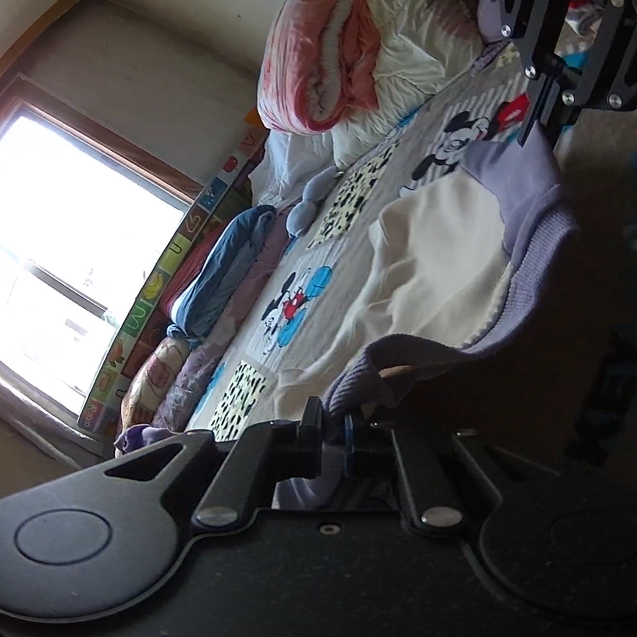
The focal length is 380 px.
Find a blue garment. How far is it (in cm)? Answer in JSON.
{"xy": [197, 310], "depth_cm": 126.3}
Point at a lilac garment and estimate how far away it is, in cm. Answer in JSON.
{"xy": [138, 436], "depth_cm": 45.3}
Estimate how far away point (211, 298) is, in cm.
127.7
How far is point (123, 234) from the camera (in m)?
1.647
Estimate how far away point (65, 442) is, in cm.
137.1
